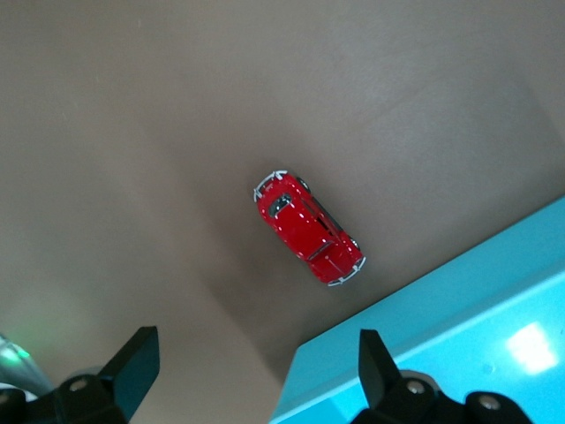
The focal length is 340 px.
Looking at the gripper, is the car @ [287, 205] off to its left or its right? right
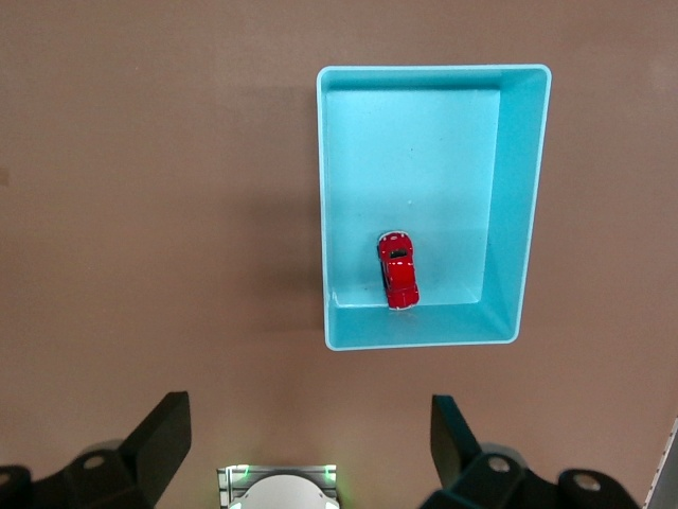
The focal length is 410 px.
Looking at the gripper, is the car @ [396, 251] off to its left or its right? right
